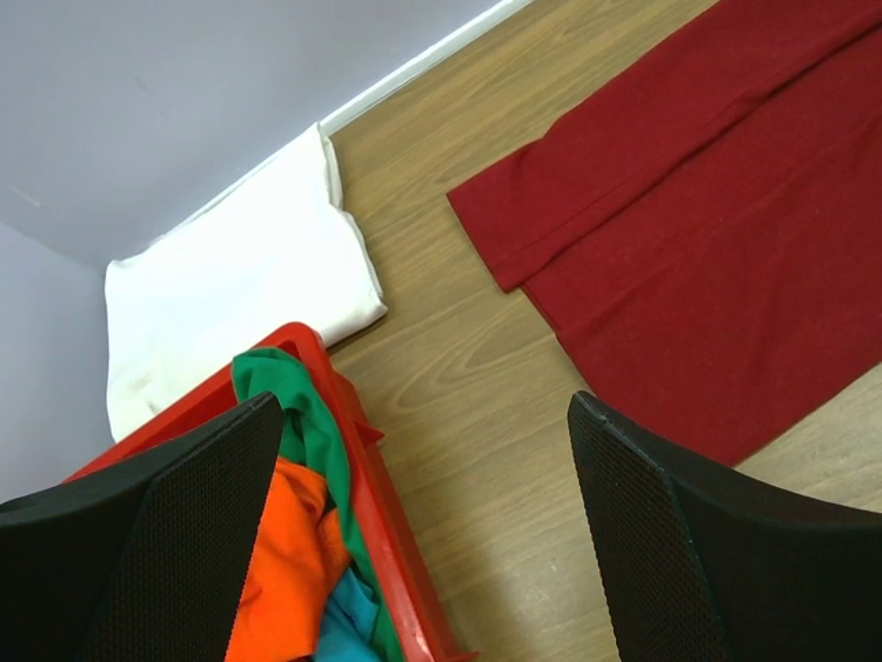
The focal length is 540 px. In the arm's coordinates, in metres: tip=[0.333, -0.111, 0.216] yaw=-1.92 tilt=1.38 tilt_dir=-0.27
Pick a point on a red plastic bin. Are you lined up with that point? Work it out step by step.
Red plastic bin: pixel (405, 585)
Going straight down, the gripper lands at: (571, 519)
Error right in the picture ≈ -0.067 m
Error up in the picture ≈ -0.037 m
Picture right, in the arm's axes = (cos(yaw), sin(yaw)) = (cos(-1.92), sin(-1.92)) = (-0.342, -0.940)
Picture up, in the arm's axes = (-sin(yaw), cos(yaw)) = (0.940, -0.342)
Move = error right · picture right + error up · picture up = -0.067 · (-0.342, -0.940) + (-0.037) · (0.940, -0.342) = (-0.012, 0.076) m
Goal = tip + move = (0.333, -0.111) + (-0.012, 0.076) = (0.321, -0.035) m
Distance to move = √((-0.012)² + 0.076²) = 0.077 m
Lined up (within 0.02 m)? 0.077 ≥ 0.02, so no
